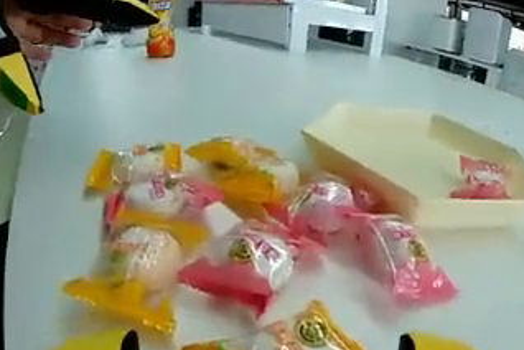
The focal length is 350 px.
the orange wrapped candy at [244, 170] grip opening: 6.6cm
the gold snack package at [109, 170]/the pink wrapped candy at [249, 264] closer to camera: The pink wrapped candy
